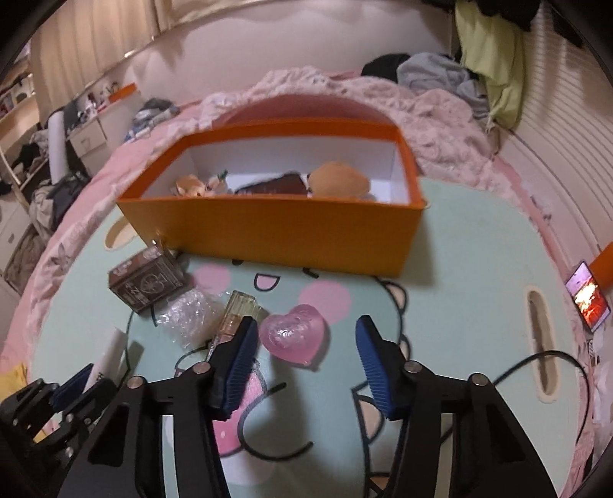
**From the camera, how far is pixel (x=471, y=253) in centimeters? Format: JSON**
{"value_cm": 17.0}

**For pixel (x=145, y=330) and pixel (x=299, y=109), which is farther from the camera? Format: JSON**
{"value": "pixel (x=299, y=109)"}

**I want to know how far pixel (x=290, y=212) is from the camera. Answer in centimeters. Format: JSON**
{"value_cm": 12.8}

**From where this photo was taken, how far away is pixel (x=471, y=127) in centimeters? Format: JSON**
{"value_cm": 50.9}

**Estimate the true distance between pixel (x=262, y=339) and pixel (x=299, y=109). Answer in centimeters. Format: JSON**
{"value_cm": 26.9}

